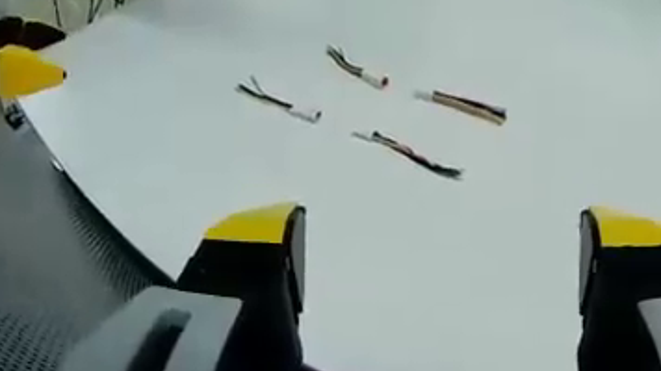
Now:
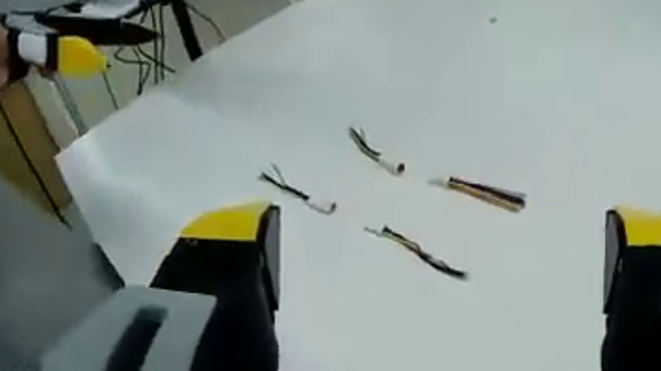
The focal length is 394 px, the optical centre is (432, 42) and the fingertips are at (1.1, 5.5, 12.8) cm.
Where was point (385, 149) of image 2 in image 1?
[365, 65]
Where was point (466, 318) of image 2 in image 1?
[463, 213]
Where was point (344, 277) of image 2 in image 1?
[335, 178]
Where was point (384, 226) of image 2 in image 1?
[373, 131]
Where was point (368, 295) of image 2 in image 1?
[362, 195]
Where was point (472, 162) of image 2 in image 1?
[452, 80]
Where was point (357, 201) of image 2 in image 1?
[342, 110]
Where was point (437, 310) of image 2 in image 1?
[430, 206]
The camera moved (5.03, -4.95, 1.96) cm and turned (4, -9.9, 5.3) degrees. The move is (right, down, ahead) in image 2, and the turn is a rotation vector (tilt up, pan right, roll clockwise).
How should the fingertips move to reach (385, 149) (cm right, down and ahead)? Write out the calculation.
Same point in image 1: (365, 65)
Lens distortion: small
Without the rotation = (365, 65) rotated by (-4, 9.9, -5.3) degrees = (437, 95)
Shift in y = 95 - 149 = -54 px
Pixels from centre = 95 - 42 = 53 px
Depth = (focal length * move down - pixels from centre * move ahead) / shift = (394 * (-4.95) - 53 * 1.96) / (-54) = (-1950.3 - 103.88) / (-54) = -2054.18 / (-54) = 38.0 cm
Right of the camera ~ -4.7 cm
Down from the camera ~ 10.6 cm
From the fingertips = (right, down, depth) - fingertips = (-4.7, 10.6, 38.0) - (1.1, 5.5, 12.8) = (-5.8, 5.1, 25.2) cm
Between the fingers? no
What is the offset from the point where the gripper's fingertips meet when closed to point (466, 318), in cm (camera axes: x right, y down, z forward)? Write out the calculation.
Same point in image 1: (463, 213)
Lens distortion: noticeable, but triangulation still works here
Without the rotation = (463, 213) rotated by (-4, 9.9, -5.3) degrees = (554, 246)
Shift in x = 554 - 466 = 88 px
Pixels from centre = 554 - 432 = 122 px
Depth = (focal length * move right - pixels from centre * move ahead) / shift = (394 * 5.03 - 122 * 1.96) / 88 = (1981.82 - 239.12) / 88 = 1742.7 / 88 = 19.8 cm
Right of the camera ~ 2.1 cm
Down from the camera ~ 16.9 cm
From the fingertips = (right, down, depth) - fingertips = (2.1, 16.9, 19.8) - (1.1, 5.5, 12.8) = (1.0, 11.4, 7.0) cm
Between the fingers? no
